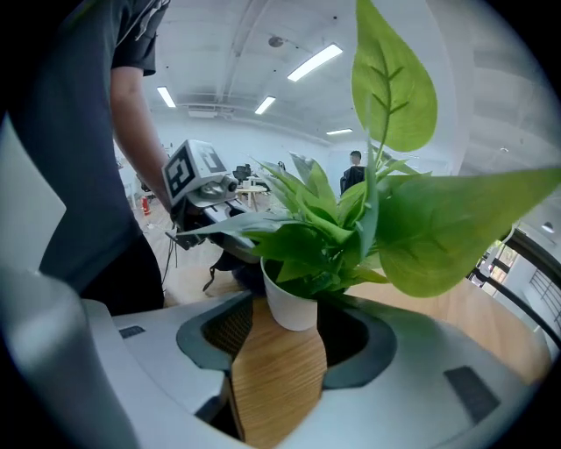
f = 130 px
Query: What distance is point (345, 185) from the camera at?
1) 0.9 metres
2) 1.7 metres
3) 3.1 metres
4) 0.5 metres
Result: 2
